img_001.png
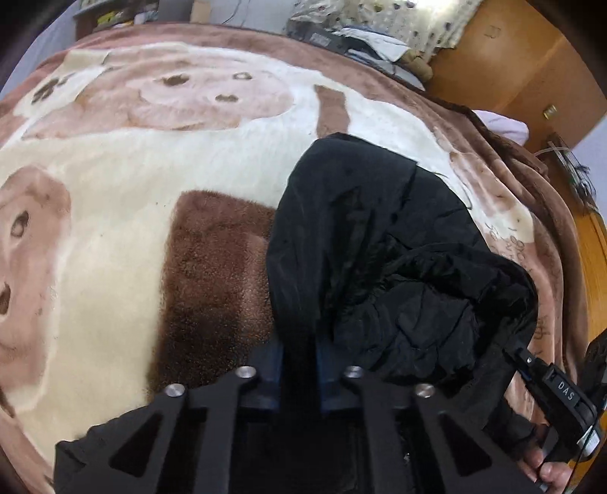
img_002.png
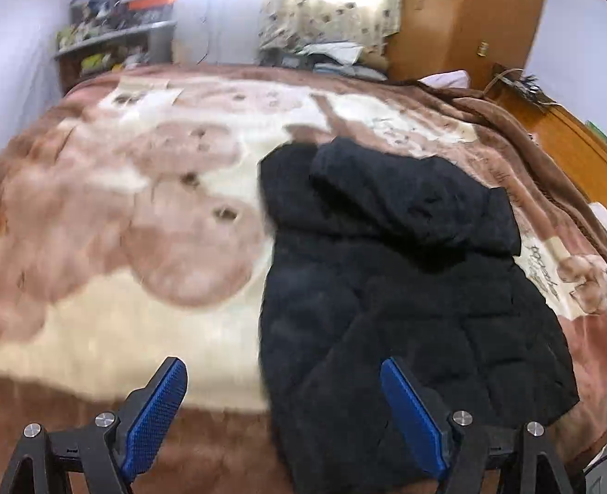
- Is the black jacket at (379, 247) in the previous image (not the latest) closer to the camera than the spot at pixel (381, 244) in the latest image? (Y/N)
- Y
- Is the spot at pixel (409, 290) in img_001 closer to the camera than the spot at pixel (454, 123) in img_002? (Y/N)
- Y
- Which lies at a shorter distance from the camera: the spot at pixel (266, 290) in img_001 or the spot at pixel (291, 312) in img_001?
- the spot at pixel (291, 312) in img_001
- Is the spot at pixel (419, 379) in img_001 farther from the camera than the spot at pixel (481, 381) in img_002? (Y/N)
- N
